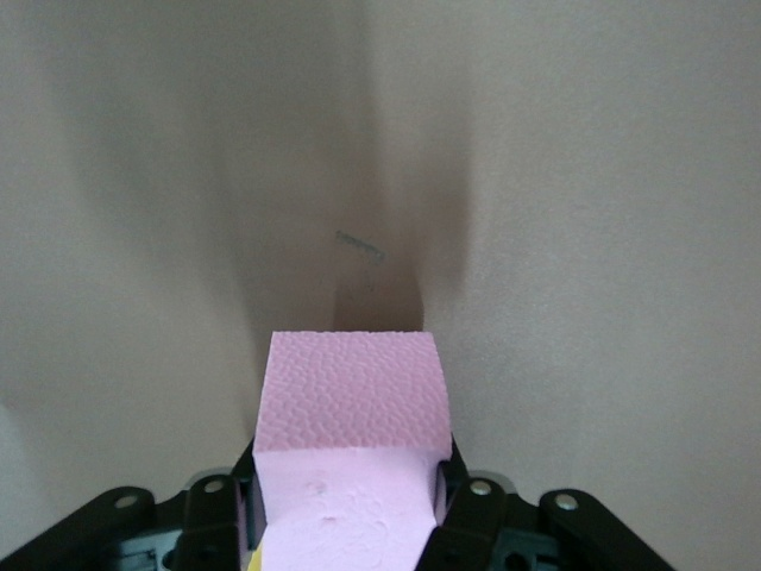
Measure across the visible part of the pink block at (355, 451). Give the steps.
True size ~ 5.2 cm
Endpoints: (255, 451), (450, 451)
Apparent size = 450 - 255 = 195 px
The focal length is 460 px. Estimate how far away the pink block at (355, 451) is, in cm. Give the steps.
Depth = focal length * true size / apparent size = 460 * 5.2 / 195 = 12.3 cm
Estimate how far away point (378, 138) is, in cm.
16.2
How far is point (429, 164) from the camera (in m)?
0.16
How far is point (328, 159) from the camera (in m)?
0.17
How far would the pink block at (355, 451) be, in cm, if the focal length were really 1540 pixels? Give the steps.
Depth = focal length * true size / apparent size = 1540 * 5.2 / 195 = 41.1 cm
